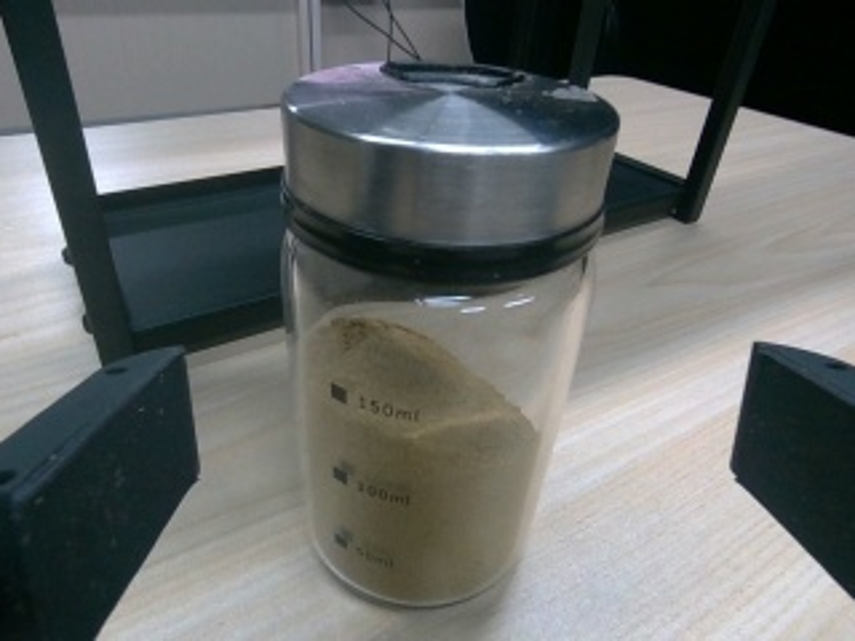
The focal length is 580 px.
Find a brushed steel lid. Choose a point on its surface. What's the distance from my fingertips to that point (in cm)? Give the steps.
Where the fingertips would meet: pixel (466, 360), depth ≈ 11.4 cm
Brushed steel lid: pixel (450, 156), depth ≈ 10.6 cm
Forward = object depth - fingertip depth = 10.6 - 11.4 = -0.8 cm
Right of the fingertips ≈ -0.4 cm
Down from the fingertips ≈ -3.8 cm
Total distance = √(forward² + right² + down²) = √((-0.8)² + (-0.4)² + (-3.8)²) = 3.9 cm
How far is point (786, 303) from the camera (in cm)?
33.2
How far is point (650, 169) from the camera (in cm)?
46.2
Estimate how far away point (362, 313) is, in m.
0.125
